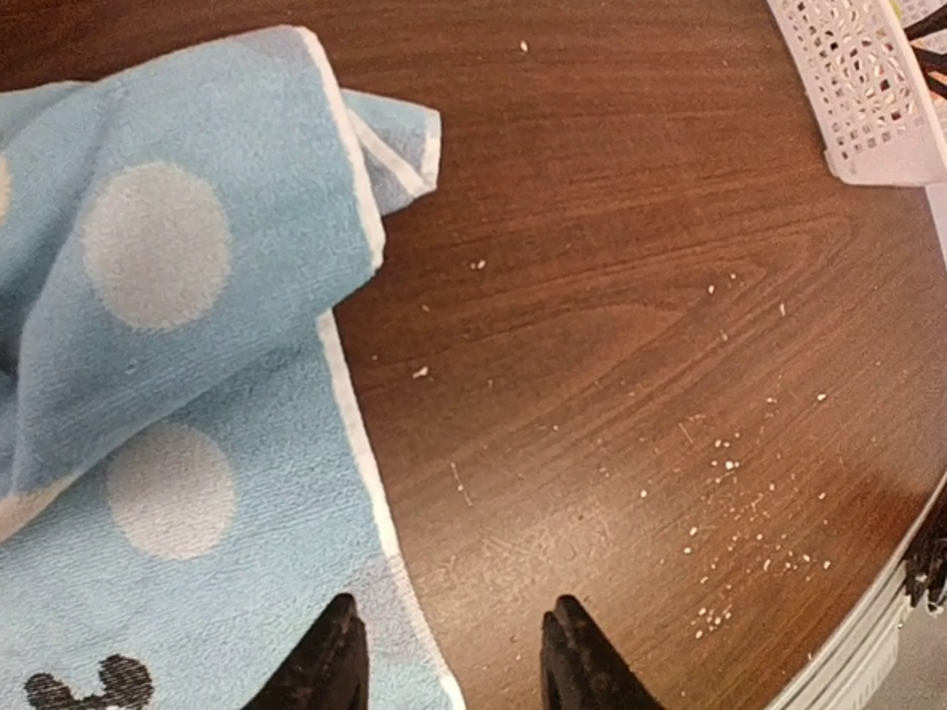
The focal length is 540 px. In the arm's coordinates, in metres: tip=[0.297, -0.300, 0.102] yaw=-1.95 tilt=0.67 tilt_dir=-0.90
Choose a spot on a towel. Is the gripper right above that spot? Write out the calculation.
Towel: pixel (152, 486)
Spot straight below the gripper: (358, 532)
Error right in the picture ≈ -0.070 m
Error up in the picture ≈ 0.015 m
Picture right, in the arm's axes = (cos(yaw), sin(yaw)) = (cos(-1.95), sin(-1.95)) = (-0.370, -0.929)
Picture up, in the arm's axes = (-sin(yaw), cos(yaw)) = (0.929, -0.370)
Move = error right · picture right + error up · picture up = -0.070 · (-0.370, -0.929) + 0.015 · (0.929, -0.370) = (0.040, 0.059) m
Goal = tip + move = (0.297, -0.300) + (0.040, 0.059) = (0.337, -0.241) m
Length of the move = √(0.040² + 0.059²) = 0.071 m
Lined up (within 0.02 m)? 0.071 ≥ 0.02, so no
